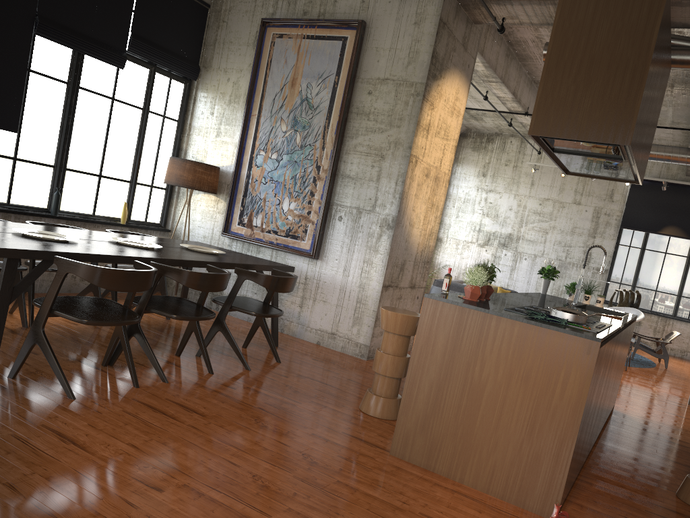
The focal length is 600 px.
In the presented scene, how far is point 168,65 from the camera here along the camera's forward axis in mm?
8491

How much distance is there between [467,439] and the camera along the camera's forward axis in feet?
14.0

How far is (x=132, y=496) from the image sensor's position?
3.18m

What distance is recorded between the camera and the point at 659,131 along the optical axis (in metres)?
14.1

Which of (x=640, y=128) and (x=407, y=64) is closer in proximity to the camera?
(x=640, y=128)

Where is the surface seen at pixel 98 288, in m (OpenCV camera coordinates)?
(-2.76, 0.11, 6.68)

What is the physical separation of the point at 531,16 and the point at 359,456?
19.7 ft

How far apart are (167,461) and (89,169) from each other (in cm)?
546

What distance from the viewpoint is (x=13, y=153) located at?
6.99 meters

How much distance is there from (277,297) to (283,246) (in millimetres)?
1141

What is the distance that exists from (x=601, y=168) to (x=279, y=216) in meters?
4.42

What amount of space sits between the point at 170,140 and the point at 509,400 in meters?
6.80

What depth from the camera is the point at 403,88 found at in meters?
7.42

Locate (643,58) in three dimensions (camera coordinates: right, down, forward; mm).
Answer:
(1909, -1404, 3816)

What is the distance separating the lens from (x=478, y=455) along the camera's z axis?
422 centimetres

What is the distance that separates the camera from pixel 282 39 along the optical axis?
8.25m

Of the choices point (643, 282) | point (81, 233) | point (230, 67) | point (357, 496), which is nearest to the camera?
point (357, 496)

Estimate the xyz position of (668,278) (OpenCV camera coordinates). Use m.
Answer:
(8.62, 0.00, 15.89)

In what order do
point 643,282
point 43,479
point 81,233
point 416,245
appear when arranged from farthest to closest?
1. point 643,282
2. point 416,245
3. point 81,233
4. point 43,479

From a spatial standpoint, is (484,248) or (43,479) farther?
(484,248)

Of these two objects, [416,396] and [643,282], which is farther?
[643,282]

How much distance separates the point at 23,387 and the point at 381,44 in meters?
5.69

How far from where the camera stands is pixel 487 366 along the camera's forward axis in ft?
13.8
